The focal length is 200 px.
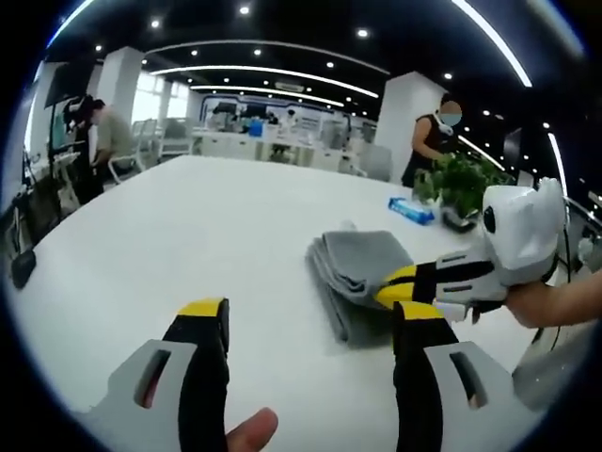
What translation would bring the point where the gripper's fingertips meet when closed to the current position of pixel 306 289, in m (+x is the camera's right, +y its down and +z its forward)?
(-0.001, 0.045, 0.139)

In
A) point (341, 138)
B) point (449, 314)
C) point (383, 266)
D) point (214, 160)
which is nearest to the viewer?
point (449, 314)

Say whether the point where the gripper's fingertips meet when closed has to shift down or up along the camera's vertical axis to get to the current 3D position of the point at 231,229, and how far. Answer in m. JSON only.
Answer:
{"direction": "up", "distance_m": 0.033}

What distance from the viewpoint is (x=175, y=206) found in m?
0.406

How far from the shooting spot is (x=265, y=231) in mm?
389

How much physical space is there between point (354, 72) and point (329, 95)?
1419 mm

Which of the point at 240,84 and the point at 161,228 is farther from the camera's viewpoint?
the point at 240,84

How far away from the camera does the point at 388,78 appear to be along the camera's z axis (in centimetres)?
360.0

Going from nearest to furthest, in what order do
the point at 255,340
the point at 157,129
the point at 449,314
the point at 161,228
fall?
the point at 449,314 < the point at 255,340 < the point at 161,228 < the point at 157,129

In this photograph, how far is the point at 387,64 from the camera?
9.494 feet

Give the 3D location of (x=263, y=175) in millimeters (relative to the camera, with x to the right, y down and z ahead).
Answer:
(-187, -185, 806)

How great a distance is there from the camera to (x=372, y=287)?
0.218m

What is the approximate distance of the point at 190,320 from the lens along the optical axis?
0.075m

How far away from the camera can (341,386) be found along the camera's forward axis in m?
0.139

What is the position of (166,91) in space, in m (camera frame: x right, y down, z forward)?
(-3.805, -3.436, 3.492)

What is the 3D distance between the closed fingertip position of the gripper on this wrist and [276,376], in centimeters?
10.0

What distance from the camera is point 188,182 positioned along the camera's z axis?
0.579 m

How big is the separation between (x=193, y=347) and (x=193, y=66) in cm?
588.8

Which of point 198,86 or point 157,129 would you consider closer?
point 157,129

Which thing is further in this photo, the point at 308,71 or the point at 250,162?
the point at 308,71

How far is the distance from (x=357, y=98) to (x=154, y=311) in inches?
244.71

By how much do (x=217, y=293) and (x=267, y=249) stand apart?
0.129 meters

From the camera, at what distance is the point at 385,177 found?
2.514 m

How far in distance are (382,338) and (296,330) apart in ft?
0.339

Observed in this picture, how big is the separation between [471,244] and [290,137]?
309.2 cm

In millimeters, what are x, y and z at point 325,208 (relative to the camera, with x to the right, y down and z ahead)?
(49, -33, 569)

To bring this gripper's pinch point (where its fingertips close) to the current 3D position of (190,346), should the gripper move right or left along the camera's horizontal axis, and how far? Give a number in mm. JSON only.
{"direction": "left", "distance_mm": 46}
